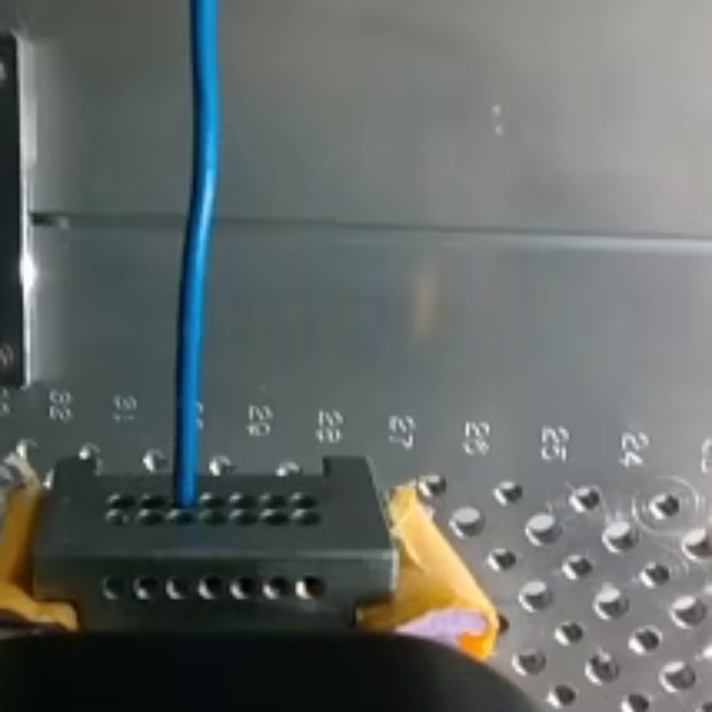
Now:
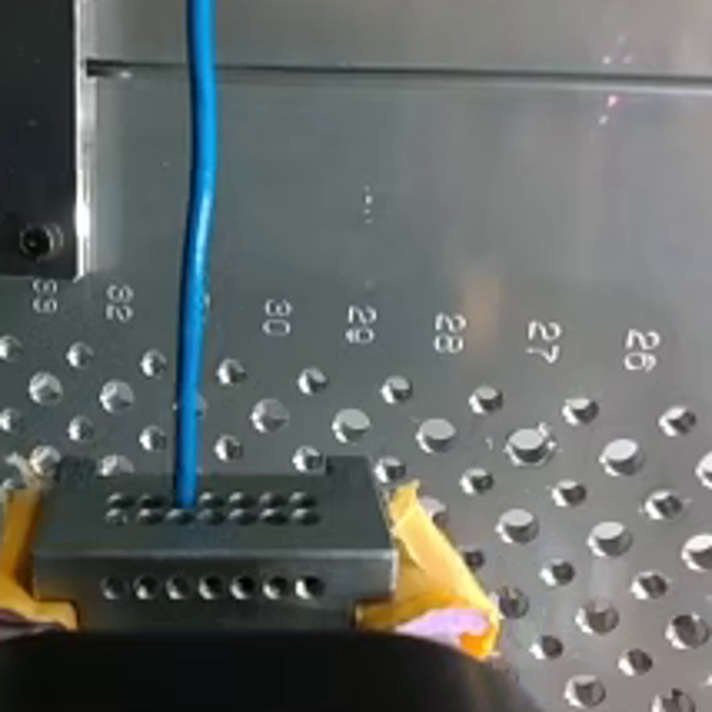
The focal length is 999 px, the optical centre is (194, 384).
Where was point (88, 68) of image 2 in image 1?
[32, 217]
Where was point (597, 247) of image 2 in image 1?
[435, 360]
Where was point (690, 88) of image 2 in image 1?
[496, 241]
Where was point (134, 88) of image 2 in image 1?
[71, 237]
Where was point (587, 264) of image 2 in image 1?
[428, 373]
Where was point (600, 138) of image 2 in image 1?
[432, 278]
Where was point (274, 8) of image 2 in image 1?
[179, 176]
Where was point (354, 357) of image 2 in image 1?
[252, 448]
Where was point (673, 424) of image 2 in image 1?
[501, 496]
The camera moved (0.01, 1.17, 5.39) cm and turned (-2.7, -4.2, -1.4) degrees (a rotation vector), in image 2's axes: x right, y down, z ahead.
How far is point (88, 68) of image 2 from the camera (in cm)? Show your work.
Match in image 1: (32, 217)
Lens distortion: small
Corrected for the turn = (32, 217) rotated by (2.7, 4.2, 1.4) degrees = (110, 167)
Parallax in y = 167 - 68 = 99 px
Pixels from centre = 167 - 384 = -217 px
Depth = (focal length × move down - pixels from centre × move ahead) / parallax = (999 × 1.17 - (-217) × 5.39) / 99 = (1168.83 - (-1169.63)) / 99 = 2338.46 / 99 = 23.6 cm
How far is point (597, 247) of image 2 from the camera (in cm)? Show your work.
Match in image 1: (435, 360)
Lens distortion: small
Corrected for the turn = (435, 360) rotated by (2.7, 4.2, 1.4) degrees = (516, 319)
Parallax in x = 516 - 597 = -81 px
Pixels from centre = 516 - 194 = 322 px
Depth = (focal length × move right - pixels from centre × move ahead) / parallax = (999 × 0.01 - 322 × 5.39) / (-81) = (9.99 - 1735.58) / (-81) = -1725.59 / (-81) = 21.3 cm
